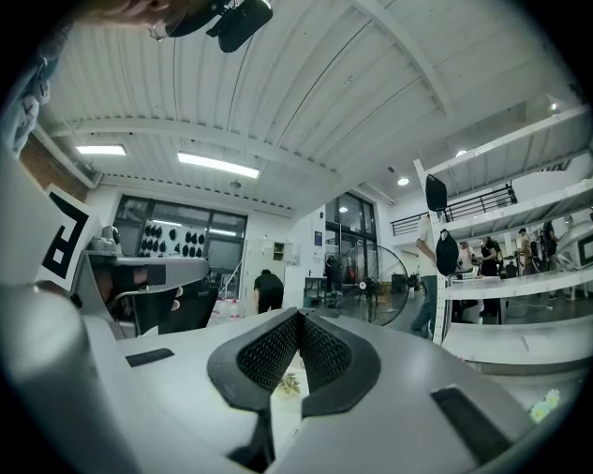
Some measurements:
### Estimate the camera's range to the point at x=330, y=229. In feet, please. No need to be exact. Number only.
16

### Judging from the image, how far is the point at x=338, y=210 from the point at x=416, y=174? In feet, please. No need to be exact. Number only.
12

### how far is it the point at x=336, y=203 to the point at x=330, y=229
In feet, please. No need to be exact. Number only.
4

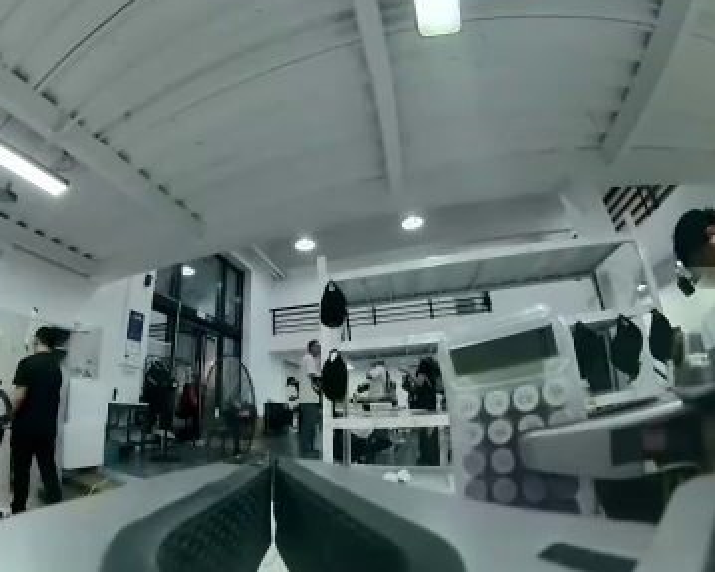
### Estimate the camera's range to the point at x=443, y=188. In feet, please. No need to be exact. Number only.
8

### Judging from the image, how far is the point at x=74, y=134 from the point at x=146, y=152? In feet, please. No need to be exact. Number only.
2

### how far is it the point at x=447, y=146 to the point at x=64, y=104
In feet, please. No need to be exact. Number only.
9

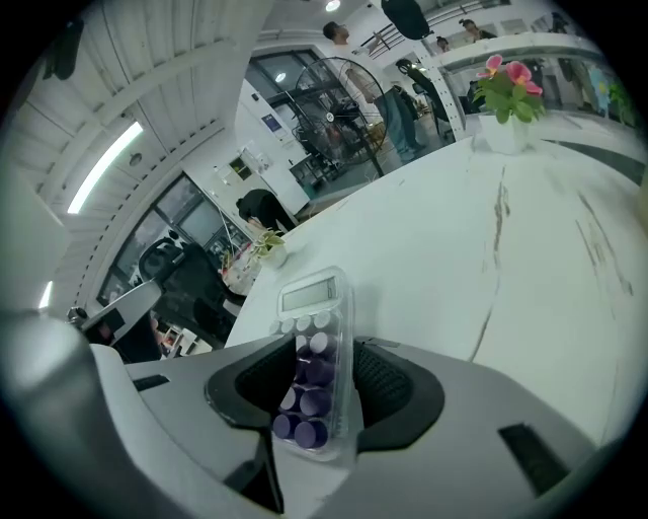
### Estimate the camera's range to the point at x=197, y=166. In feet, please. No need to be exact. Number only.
7

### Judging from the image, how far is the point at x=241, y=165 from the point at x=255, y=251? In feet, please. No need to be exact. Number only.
10

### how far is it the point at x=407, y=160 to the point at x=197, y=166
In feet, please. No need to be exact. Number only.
12

